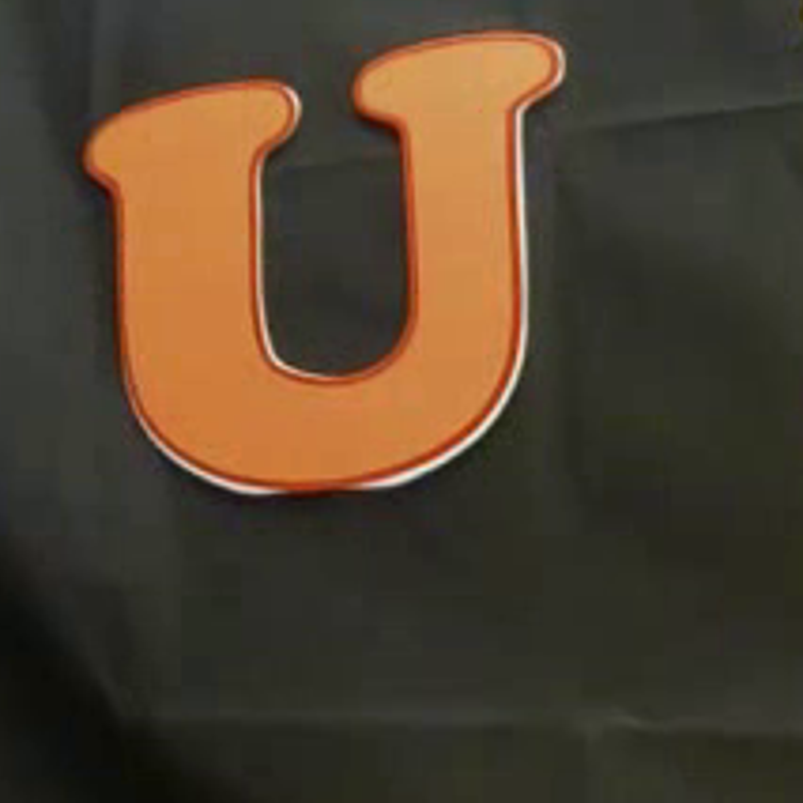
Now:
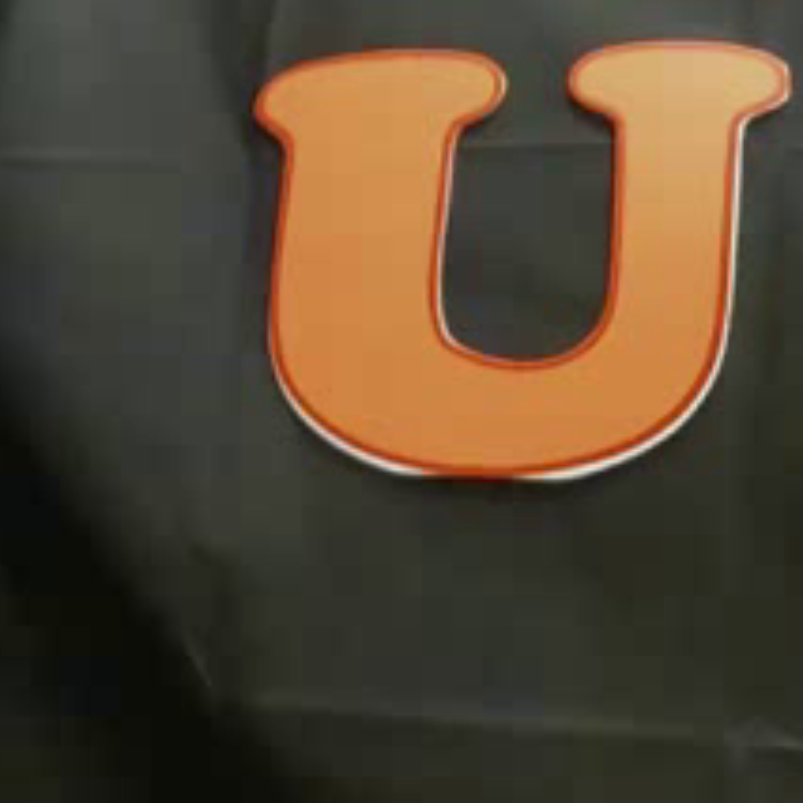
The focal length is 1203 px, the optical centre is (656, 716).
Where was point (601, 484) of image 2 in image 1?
[431, 486]
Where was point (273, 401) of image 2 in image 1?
[136, 439]
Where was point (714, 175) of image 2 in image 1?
[497, 169]
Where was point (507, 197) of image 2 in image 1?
[313, 217]
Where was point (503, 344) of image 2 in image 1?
[325, 361]
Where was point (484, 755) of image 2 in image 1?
[361, 753]
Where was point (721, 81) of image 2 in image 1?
[494, 72]
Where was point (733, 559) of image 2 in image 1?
[557, 550]
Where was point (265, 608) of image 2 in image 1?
[158, 631]
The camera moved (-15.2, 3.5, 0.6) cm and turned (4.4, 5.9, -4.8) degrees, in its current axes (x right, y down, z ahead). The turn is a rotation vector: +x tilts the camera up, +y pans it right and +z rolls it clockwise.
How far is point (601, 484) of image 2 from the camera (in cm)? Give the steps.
Match in image 1: (431, 486)
Lens distortion: too large to triangulate
Estimated depth: about 63.4 cm
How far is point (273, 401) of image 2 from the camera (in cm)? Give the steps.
Match in image 1: (136, 439)
Lens distortion: too large to triangulate
Estimated depth: about 65.5 cm
